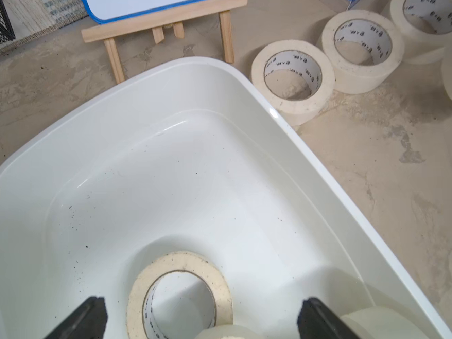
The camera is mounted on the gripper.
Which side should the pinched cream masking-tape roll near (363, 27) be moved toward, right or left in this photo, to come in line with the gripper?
left
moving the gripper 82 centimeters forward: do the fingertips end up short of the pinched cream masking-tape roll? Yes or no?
No.
